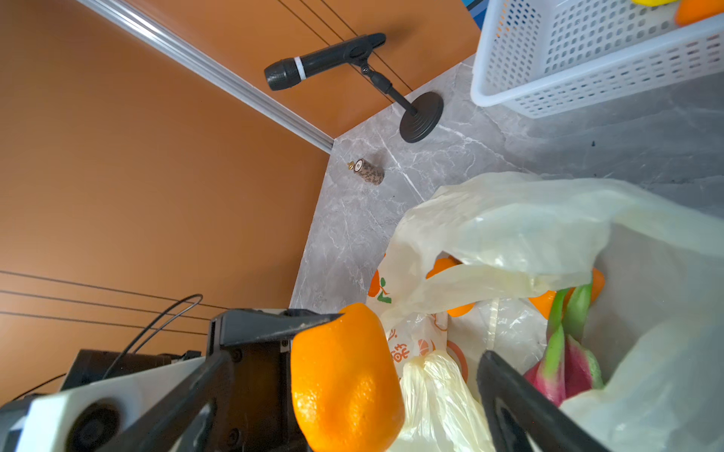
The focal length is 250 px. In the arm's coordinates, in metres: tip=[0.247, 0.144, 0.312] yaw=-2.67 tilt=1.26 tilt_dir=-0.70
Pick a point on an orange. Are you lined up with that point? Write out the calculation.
Orange: pixel (345, 383)
Where the gripper would land if lowered vertically: (550, 384)
Gap right in the picture ≈ -0.022 m
Gap up in the picture ≈ -0.005 m
Picture right, in the arm's axes = (cos(yaw), sin(yaw)) = (cos(-2.67), sin(-2.67)) = (-0.891, -0.454)
Picture up, in the arm's axes = (-sin(yaw), cos(yaw)) = (0.454, -0.891)
Move = gap right × picture right + gap up × picture up = -0.022 × (-0.891, -0.454) + (-0.005) × (0.454, -0.891) = (0.017, 0.014) m
Target = tip + move = (0.247, 0.144) + (0.017, 0.014) = (0.264, 0.158) m
Length of the move = √(0.017² + 0.014²) = 0.022 m
Lined up (within 0.02 m)? 0.022 ≥ 0.02, so no
